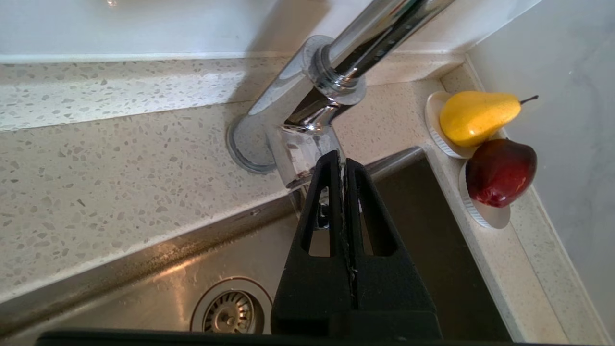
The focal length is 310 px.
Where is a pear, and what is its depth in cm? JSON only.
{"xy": [477, 113], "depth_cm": 41.6}
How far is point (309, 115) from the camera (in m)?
0.21
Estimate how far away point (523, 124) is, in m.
0.46
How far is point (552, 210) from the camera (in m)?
0.45
